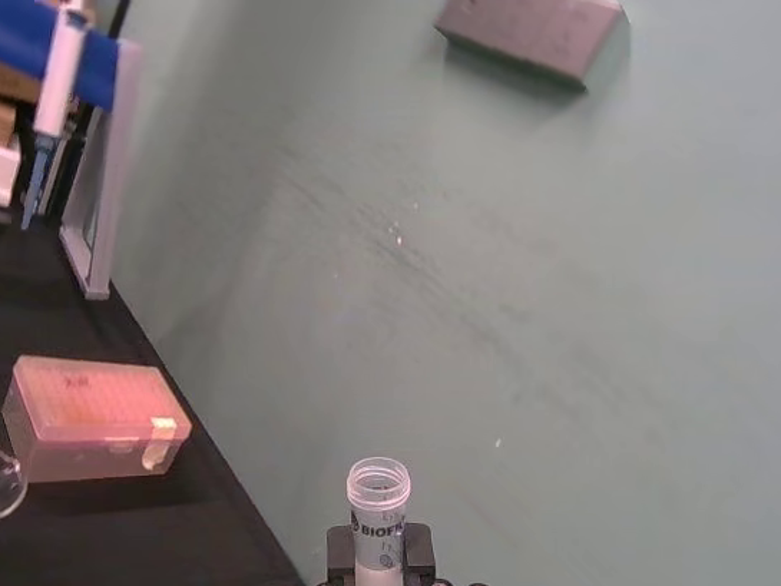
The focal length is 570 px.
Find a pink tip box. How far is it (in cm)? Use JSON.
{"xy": [83, 419], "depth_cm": 40.1}
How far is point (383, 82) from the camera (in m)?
0.900
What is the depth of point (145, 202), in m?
1.364
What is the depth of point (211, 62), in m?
1.216
